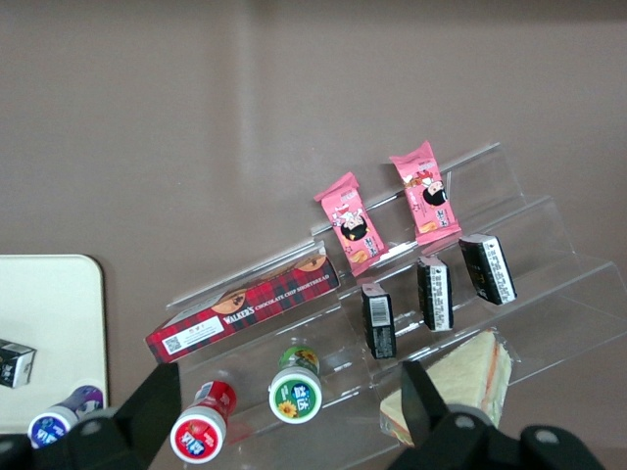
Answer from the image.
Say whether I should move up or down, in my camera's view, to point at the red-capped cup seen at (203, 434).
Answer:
Move the hand down.
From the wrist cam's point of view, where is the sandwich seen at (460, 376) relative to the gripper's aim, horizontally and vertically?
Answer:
The move is 14.9 cm to the right and 11.2 cm down.
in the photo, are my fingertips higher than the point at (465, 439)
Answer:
Yes.
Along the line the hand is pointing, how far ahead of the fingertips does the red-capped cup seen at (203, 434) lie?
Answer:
21.4 cm in the pointing direction.
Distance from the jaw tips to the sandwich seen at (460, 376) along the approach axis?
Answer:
20.1 cm more.
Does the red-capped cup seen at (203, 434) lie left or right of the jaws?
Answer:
Left!
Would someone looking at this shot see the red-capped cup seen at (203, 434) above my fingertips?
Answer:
No.
